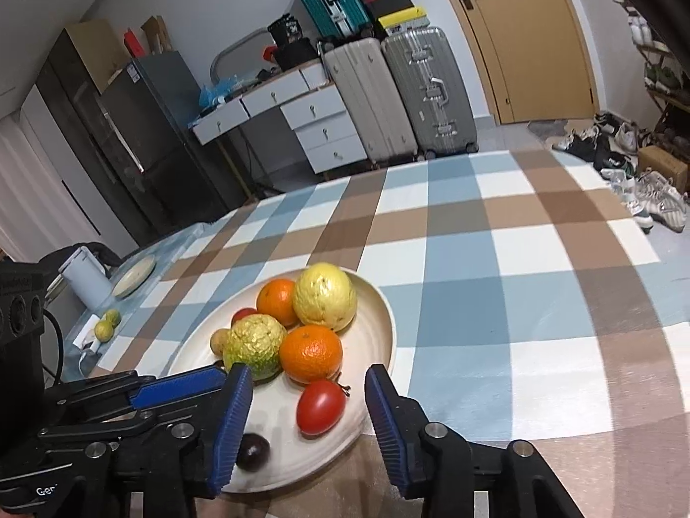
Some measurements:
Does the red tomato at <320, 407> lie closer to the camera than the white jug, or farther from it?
closer
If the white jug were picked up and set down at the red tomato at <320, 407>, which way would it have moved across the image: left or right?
right
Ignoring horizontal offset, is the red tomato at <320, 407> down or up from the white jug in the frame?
down
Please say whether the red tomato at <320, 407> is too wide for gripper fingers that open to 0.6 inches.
yep
